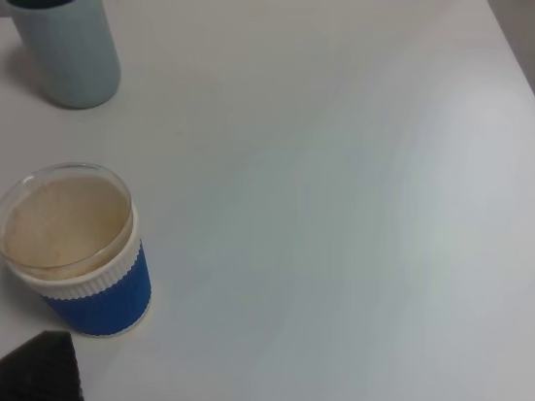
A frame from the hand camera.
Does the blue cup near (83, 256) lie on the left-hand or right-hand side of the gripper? Left
